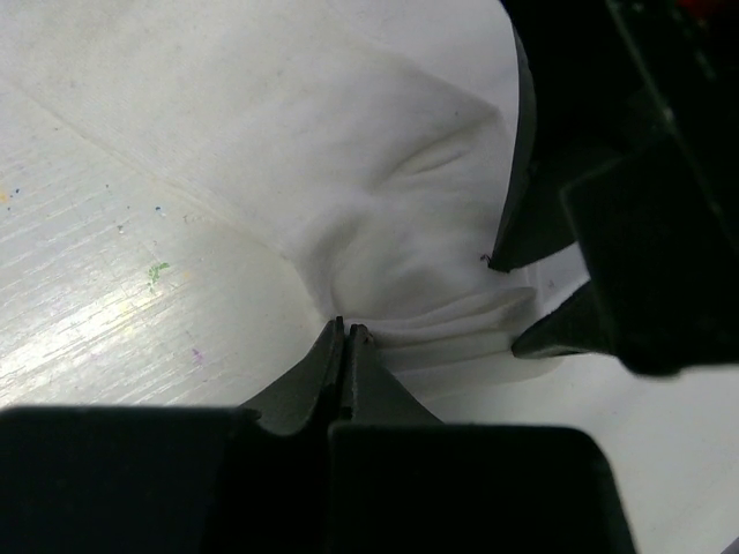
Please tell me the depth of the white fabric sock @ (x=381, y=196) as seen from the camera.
16.5 centimetres
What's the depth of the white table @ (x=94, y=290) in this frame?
14.1 centimetres
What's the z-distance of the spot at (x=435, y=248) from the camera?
16.8 centimetres
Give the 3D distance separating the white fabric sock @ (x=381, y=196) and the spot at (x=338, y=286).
3.6 centimetres
